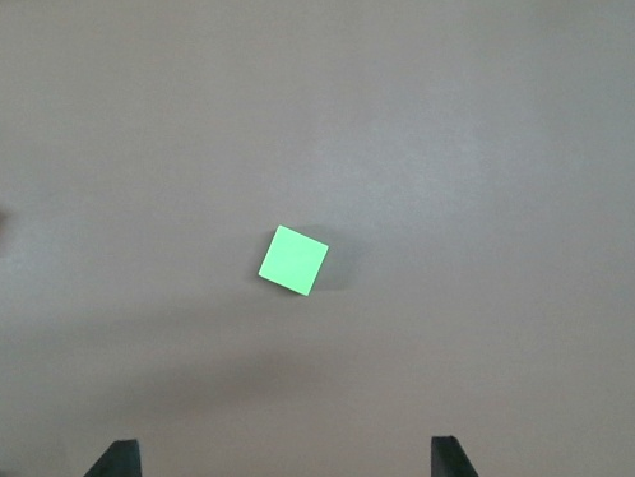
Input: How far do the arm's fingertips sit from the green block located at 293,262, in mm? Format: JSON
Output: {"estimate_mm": 388}
